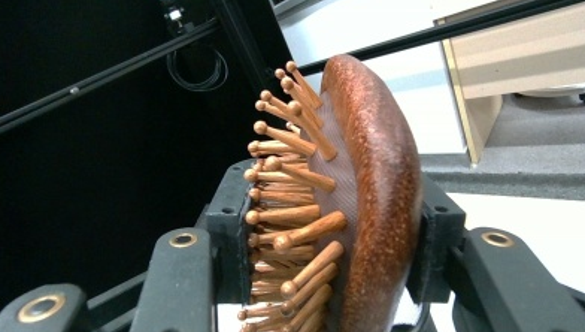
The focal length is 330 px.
Q1. Does pixel column 537, row 241 lie beyond 500 millimetres of the camera? Answer yes or no.
A1. No.

Q2. Does pixel column 87, row 66 lie beyond 2900 millimetres of the camera? Answer yes or no.
A2. No.

Q3. Does pixel column 221, row 77 lie beyond 3000 millimetres of the camera? Answer yes or no.
A3. No.

Q4. Does pixel column 464, row 305 lie beyond 200 millimetres of the camera? Answer yes or no.
A4. No.

Q5. Does pixel column 469, row 123 lie beyond 730 millimetres of the camera? Answer yes or no.
A5. Yes.

